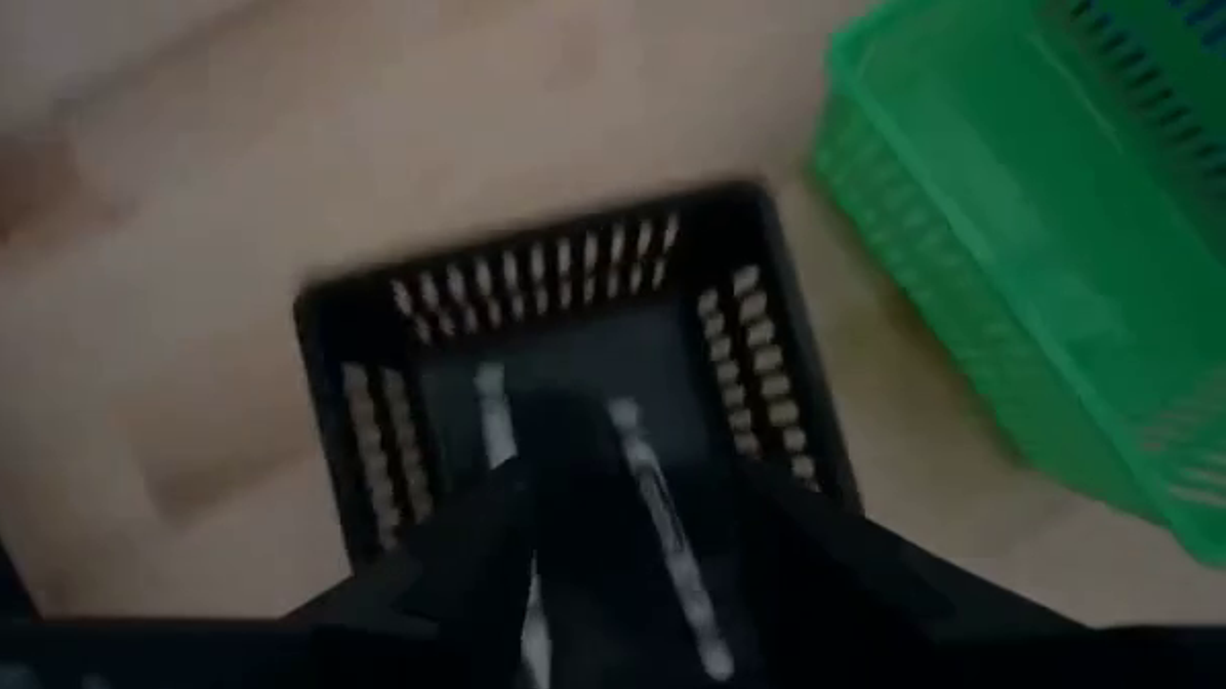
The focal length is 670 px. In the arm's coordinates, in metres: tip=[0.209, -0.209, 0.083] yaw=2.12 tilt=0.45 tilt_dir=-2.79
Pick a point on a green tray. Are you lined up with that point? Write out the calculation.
Green tray: at (1024, 142)
Going straight down, the gripper lands at: (581, 467)
Gap right in the image ~ 0.145 m
Gap up in the image ~ 0.103 m
Image right, in the arm's axes = (cos(yaw), sin(yaw)) = (cos(2.12), sin(2.12)) = (-0.522, 0.853)
Image up, in the arm's axes = (-sin(yaw), cos(yaw)) = (-0.853, -0.522)
Move = gap right * image right + gap up * image up = 0.145 * (-0.522, 0.853) + 0.103 * (-0.853, -0.522) = (-0.164, 0.070) m
Target = tip + move = (0.209, -0.209) + (-0.164, 0.070) = (0.045, -0.139) m
Distance to move = sqrt((-0.164)**2 + 0.070**2) = 0.178 m
Lined up (within 0.02 m)? 0.178 >= 0.02, so no
